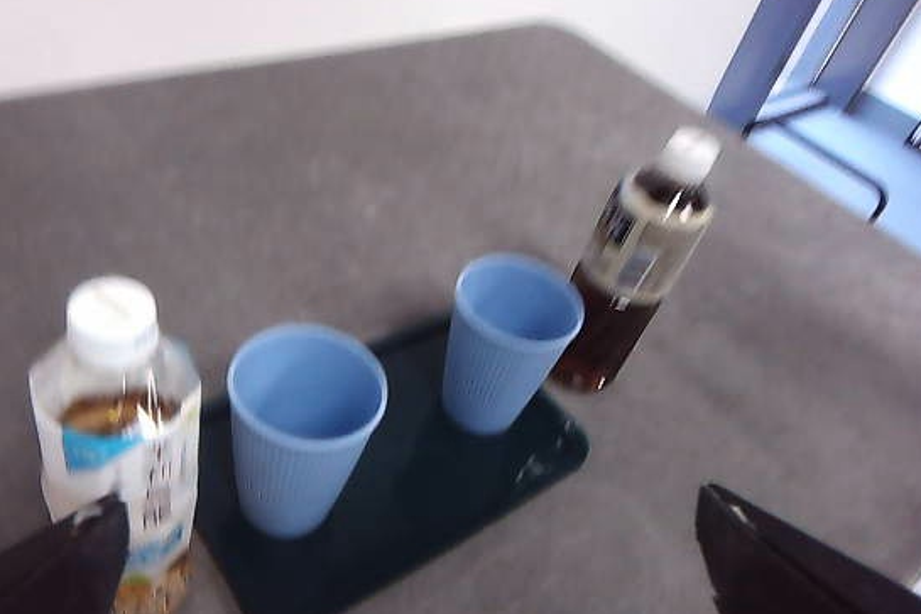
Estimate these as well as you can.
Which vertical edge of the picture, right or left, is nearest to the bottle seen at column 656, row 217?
Right.
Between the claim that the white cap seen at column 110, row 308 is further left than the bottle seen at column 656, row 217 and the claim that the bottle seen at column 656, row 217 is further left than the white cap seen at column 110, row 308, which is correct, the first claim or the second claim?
The first claim.
